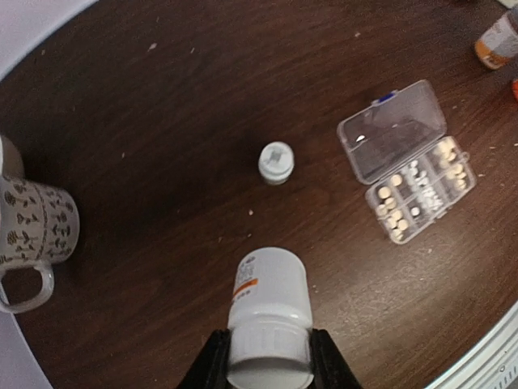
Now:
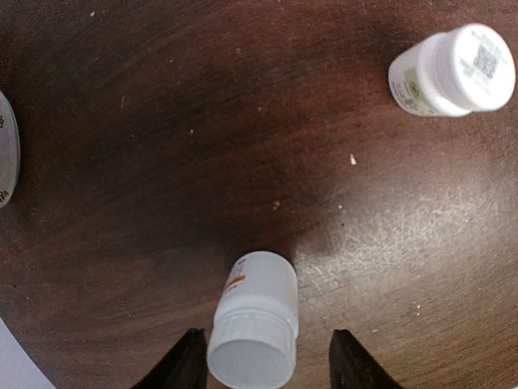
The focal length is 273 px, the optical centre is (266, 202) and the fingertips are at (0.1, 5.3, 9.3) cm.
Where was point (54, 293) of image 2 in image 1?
[94, 319]
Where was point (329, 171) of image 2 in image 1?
[241, 219]
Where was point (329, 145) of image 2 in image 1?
[239, 207]
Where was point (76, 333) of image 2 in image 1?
[106, 349]
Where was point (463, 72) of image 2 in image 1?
[266, 163]
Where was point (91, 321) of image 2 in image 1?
[118, 334]
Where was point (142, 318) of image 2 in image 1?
[155, 321]
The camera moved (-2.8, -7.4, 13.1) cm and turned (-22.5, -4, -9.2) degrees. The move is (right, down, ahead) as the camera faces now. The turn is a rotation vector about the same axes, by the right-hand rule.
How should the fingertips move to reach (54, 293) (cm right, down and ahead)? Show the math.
In image 1: (94, 319)
Lens distortion: noticeable, but triangulation still works here
Corrected for the turn = (94, 319) rotated by (22.5, 4, 9.2) degrees = (123, 180)
Disparity in y = 180 - 293 = -113 px
Pixels from centre = 180 - 202 = -22 px
Depth = (focal length * move down - pixels from centre * move ahead) / disparity = (273 * (-7.4) - (-22) * 13.1) / (-113) = (-2020.2 - (-288.2)) / (-113) = -1732 / (-113) = 15.3 cm
Right of the camera: about -15.8 cm
Down from the camera: about 6.8 cm
From the fingertips = (right, down, depth) - fingertips = (-15.8, 6.8, 15.3) - (0.1, 5.3, 9.3) = (-15.9, 1.5, 6.0) cm
Between the fingers? no
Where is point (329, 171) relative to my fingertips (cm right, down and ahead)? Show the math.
In image 1: (241, 219)
Lens distortion: small
Corrected for the turn = (241, 219) rotated by (22.5, 4, 9.2) degrees = (266, 106)
Disparity in y = 106 - 171 = -65 px
Pixels from centre = 106 - 202 = -96 px
Depth = (focal length * move down - pixels from centre * move ahead) / disparity = (273 * (-7.4) - (-96) * 13.1) / (-65) = (-2020.2 - (-1257.6)) / (-65) = -762.6 / (-65) = 11.7 cm
Right of the camera = (x - centre x) * depth / focal length = (329 - 266) * 11.7 / 273 = 2.7 cm
Down from the camera = (y - centre y) * depth / focal length = (171 - 202) * 11.7 / 273 = -1.3 cm
From the fingertips = (right, down, depth) - fingertips = (2.7, -1.3, 11.7) - (0.1, 5.3, 9.3) = (2.6, -6.6, 2.4) cm
Between the fingers? no
